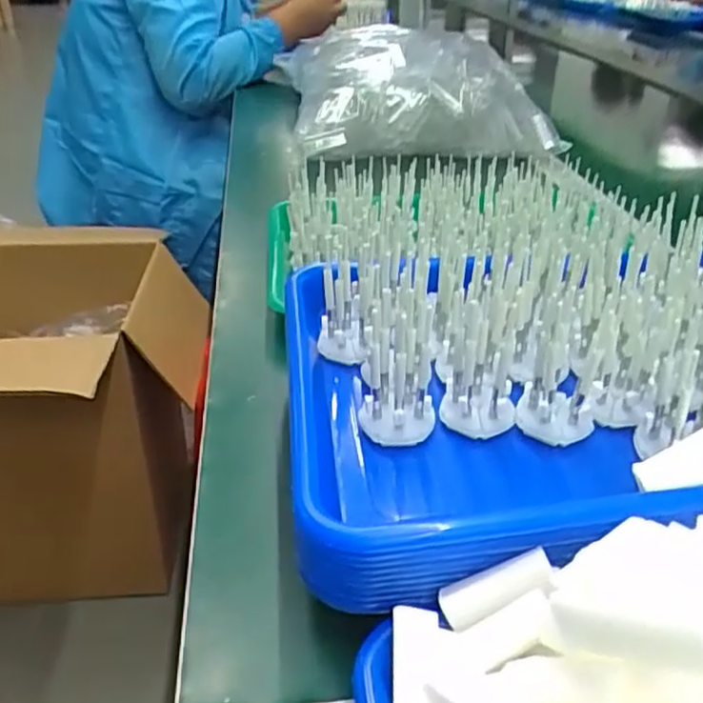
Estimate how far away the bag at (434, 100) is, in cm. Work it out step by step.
Edges: (266, 74), (568, 148)
Physical size: about 43.3 cm
Size in the image = sqrt((568 - 266)^2 + (148 - 74)^2) = 311 px
Focal length: about 710 px
Distance from the camera = focal length * physical size / size in the image = 710 * 43.3 / 311 = 98.9 cm
